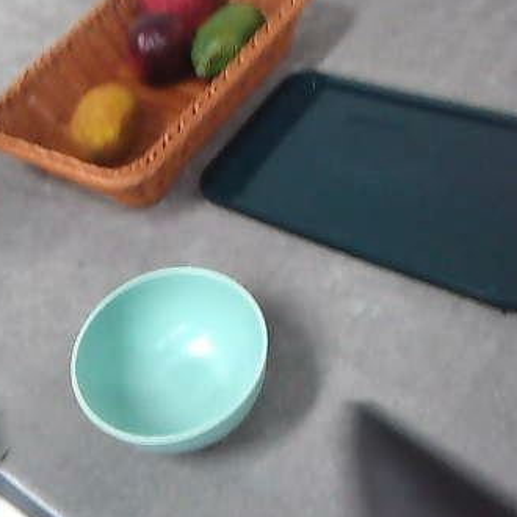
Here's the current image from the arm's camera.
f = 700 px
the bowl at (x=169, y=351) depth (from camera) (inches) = 18.3
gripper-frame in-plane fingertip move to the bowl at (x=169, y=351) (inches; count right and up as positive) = [0.1, -6.1]
